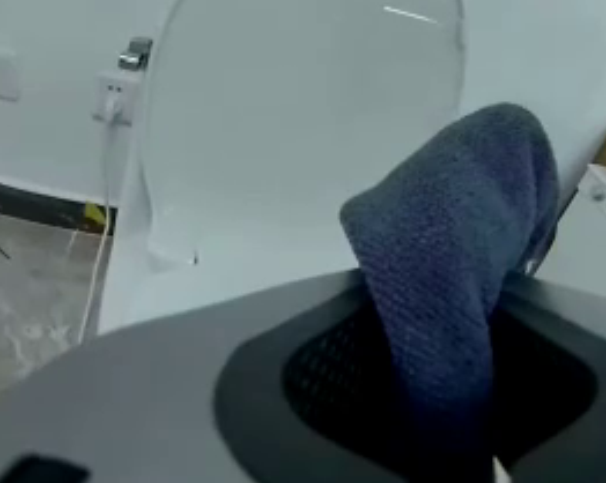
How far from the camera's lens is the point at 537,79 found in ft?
2.327

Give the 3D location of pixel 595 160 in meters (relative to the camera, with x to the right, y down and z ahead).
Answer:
(1.068, -0.222, 0.983)

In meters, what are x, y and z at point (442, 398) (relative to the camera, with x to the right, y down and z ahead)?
(0.031, 0.040, 0.084)

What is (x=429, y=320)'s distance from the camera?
8.1 cm

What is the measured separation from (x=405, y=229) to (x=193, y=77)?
1.008 feet

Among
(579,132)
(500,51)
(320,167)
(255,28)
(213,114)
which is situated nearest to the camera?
(255,28)

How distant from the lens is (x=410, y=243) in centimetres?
7.8

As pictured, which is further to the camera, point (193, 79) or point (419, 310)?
point (193, 79)

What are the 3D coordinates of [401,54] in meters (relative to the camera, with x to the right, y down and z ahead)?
(0.100, -0.203, 0.335)

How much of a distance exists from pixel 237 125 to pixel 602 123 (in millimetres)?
1249

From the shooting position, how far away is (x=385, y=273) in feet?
0.265

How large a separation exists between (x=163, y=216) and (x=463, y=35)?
39.3 cm

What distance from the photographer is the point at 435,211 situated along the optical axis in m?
0.078

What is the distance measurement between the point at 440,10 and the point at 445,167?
1.132ft

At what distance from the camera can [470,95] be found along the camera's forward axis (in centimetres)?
72.0

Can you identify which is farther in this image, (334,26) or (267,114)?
(267,114)

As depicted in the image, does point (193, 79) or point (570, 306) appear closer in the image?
point (570, 306)

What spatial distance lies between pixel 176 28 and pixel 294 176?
0.195 metres

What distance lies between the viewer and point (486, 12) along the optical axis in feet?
1.844

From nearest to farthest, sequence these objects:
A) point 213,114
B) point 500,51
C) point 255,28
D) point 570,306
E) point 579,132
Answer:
point 570,306 → point 255,28 → point 213,114 → point 500,51 → point 579,132

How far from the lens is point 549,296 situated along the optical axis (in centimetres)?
7.9

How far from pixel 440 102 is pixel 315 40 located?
6.84 inches

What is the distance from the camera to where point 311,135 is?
0.375m
